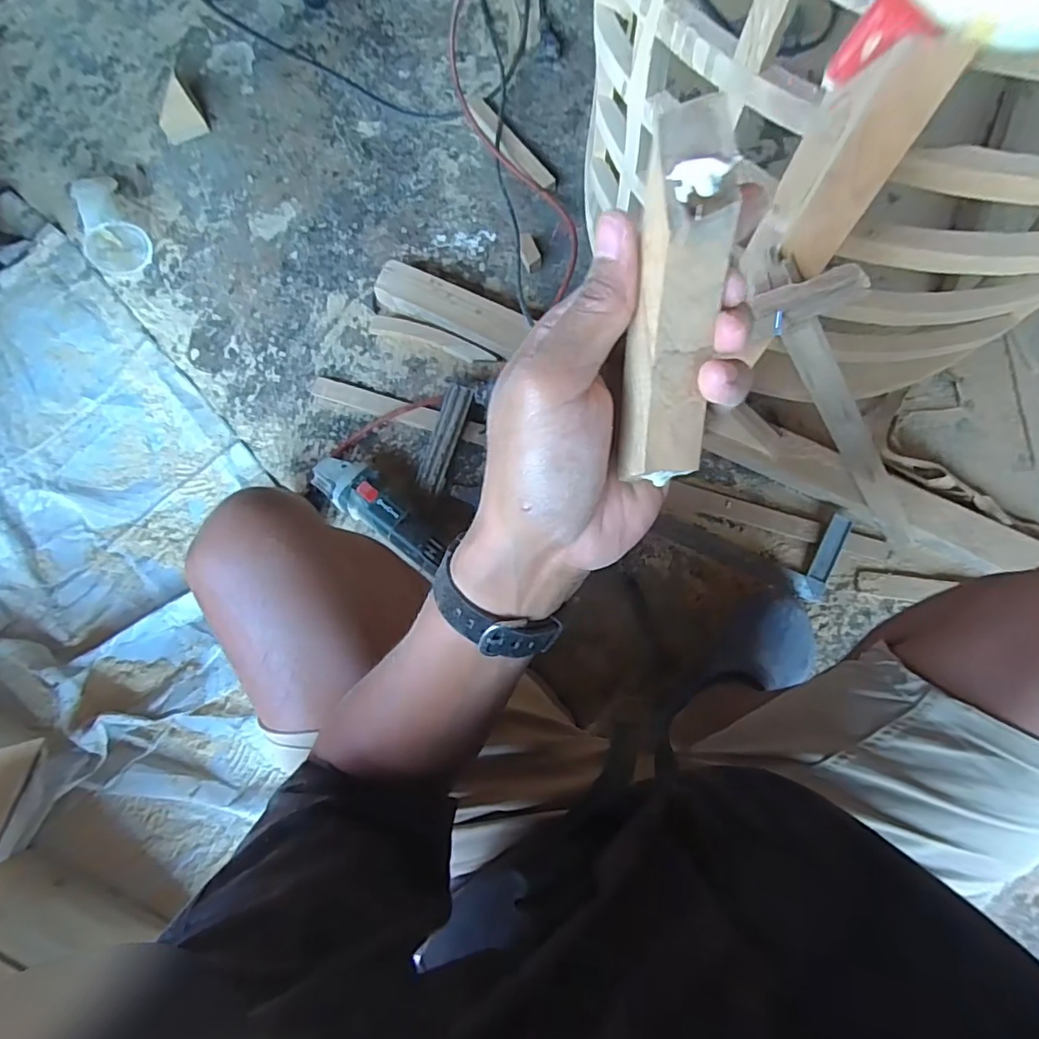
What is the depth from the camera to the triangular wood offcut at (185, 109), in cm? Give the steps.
Opposite edges: (171, 72), (206, 134)
True span parallel to the image plane ≈ 11.4 cm
Apparent span = √((206 - 171)² + (134 - 72)²) = 71 px
Focal length ≈ 570 px
Distance from the camera = focal length × true span / apparent span = 570 × 11.4 / 71 = 91.5 cm
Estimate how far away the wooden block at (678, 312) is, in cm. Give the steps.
Opposite edges: (704, 95), (656, 486)
True span parallel to the image plane ≈ 13.0 cm
Apparent span = √((704 - 656)² + (486 - 95)²) = 394 px
Distance from the camera = focal length × true span / apparent span = 570 × 13.0 / 394 = 18.8 cm
